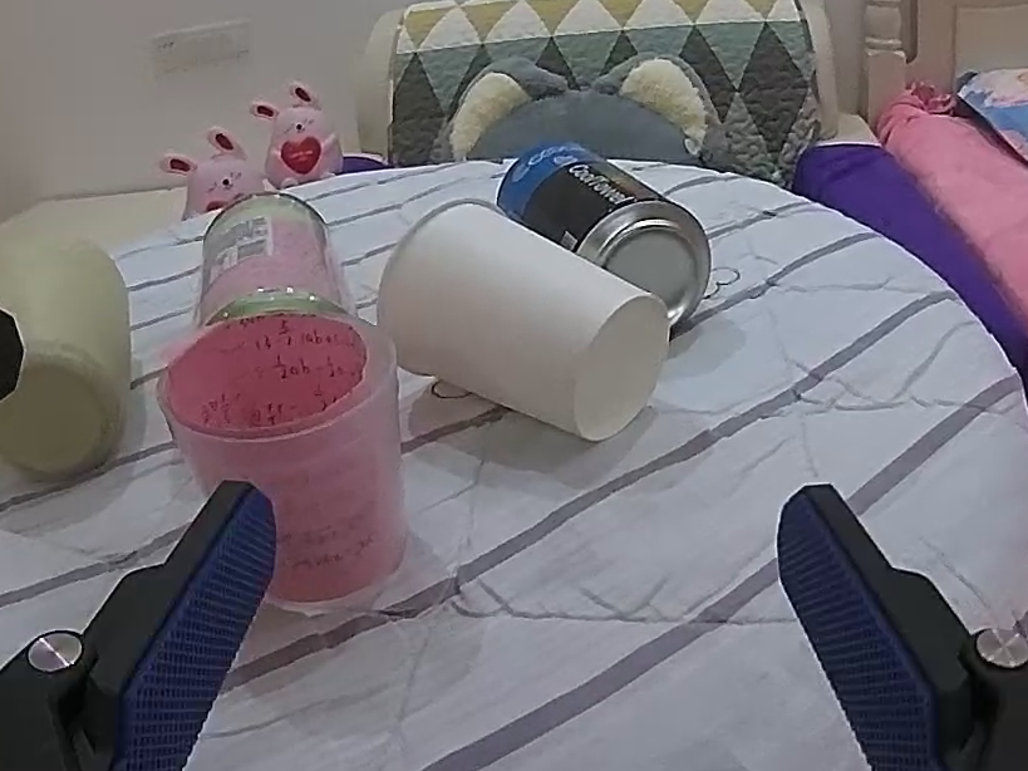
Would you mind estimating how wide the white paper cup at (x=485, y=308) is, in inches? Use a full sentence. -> The real width of the white paper cup at (x=485, y=308) is roughly 2.2 inches.
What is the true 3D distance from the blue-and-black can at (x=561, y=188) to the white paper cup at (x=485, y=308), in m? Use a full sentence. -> The estimated distance from the white paper cup at (x=485, y=308) to the blue-and-black can at (x=561, y=188) is 0.100 metres.
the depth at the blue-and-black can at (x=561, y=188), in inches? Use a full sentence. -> The camera sees the blue-and-black can at (x=561, y=188) at a depth of 13.3 inches.
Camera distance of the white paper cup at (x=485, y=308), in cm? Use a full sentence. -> The range from the camera to the white paper cup at (x=485, y=308) is 25.6 centimetres.
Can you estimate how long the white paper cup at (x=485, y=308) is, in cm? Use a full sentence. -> The span of the white paper cup at (x=485, y=308) along its longest direction is 10.2 centimetres.
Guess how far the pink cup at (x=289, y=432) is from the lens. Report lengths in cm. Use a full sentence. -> Measured from the camera, the pink cup at (x=289, y=432) is 17.6 centimetres away.
